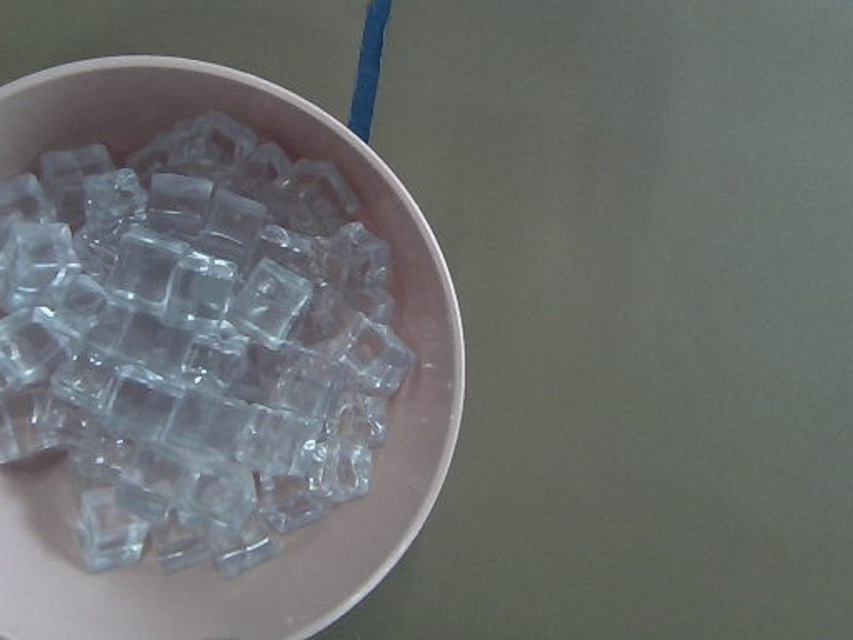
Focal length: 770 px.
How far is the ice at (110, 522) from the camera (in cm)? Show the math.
Real size ~ 3.1 cm
Opposite edges: (102, 488), (122, 566)
Apparent size = sqrt((122 - 102)**2 + (566 - 488)**2) = 81 px
Distance from the camera = focal length * real size / apparent size = 770 * 3.1 / 81 = 29.5 cm
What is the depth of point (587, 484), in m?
0.352
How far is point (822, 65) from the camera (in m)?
0.348
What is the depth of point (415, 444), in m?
0.282
